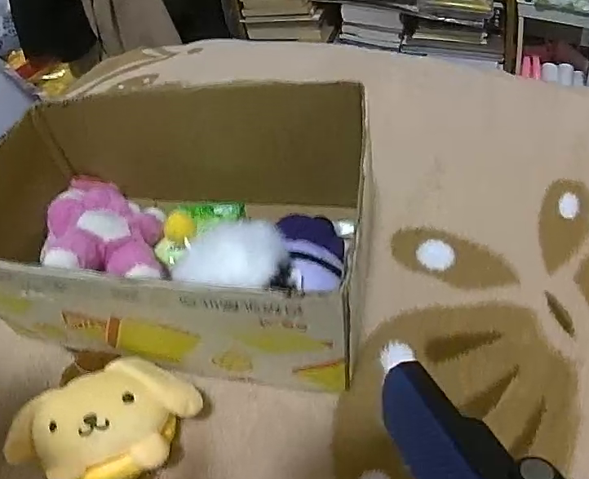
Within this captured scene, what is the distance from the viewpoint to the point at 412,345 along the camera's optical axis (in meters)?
0.299

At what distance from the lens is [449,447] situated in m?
0.085

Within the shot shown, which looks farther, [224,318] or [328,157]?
[328,157]

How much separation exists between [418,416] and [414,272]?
0.244 metres

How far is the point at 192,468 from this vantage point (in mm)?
262

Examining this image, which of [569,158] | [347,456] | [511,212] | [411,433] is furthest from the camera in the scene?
[569,158]

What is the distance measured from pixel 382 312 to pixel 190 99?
0.184 meters

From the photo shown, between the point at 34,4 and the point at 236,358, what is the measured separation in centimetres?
110.0

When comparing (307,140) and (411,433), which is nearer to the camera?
(411,433)

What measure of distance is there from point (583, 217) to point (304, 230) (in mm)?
224

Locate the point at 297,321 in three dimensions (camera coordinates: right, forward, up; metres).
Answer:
(0.002, 0.223, -0.036)

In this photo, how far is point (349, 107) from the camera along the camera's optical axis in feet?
0.973

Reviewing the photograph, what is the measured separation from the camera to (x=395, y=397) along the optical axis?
109 mm

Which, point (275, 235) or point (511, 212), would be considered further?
point (511, 212)

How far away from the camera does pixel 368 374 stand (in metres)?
0.290

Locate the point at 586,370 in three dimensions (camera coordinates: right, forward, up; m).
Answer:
(0.185, 0.268, -0.079)

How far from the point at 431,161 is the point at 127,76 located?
1.398ft

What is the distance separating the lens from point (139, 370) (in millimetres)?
266

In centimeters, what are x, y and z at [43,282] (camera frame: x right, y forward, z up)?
(-13.0, 24.0, -2.4)

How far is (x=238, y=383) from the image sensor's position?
0.297 m

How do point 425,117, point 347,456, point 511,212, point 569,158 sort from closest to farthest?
point 347,456
point 511,212
point 569,158
point 425,117

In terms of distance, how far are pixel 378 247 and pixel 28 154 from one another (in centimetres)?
26.4

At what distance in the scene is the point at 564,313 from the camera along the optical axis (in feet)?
0.971
